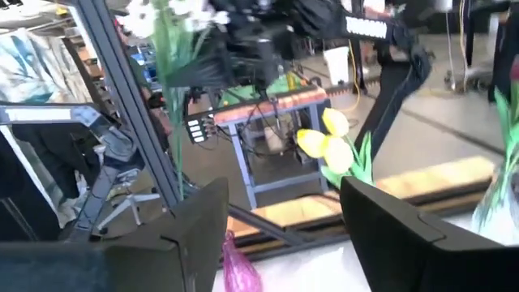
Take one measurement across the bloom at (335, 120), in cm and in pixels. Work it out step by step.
Real span ≈ 3.2 cm
Opposite edges: (326, 126), (345, 116)
Span in the image = √((345 - 326)² + (126 - 116)²) = 21 px
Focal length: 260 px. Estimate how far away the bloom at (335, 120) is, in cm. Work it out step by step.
Depth = focal length · real span / span in the image = 260 · 3.2 / 21 = 39.6 cm
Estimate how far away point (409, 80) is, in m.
0.50
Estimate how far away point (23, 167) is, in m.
2.09
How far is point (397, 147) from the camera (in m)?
2.43
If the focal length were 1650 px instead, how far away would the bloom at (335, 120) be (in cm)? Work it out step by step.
Depth = focal length · real span / span in the image = 1650 · 3.2 / 21 = 251.4 cm
